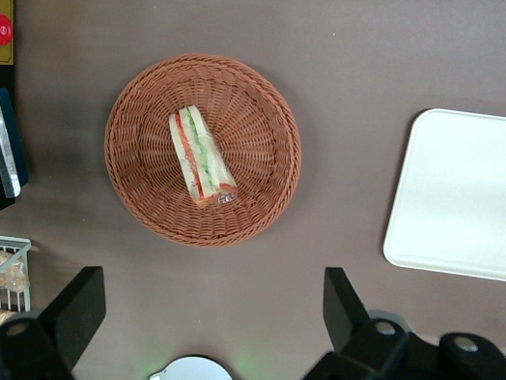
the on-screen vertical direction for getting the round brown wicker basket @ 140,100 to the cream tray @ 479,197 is down
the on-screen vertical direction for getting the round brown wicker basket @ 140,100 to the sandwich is down
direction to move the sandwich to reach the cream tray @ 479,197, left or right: right
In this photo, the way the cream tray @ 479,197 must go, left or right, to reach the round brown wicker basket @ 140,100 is left.
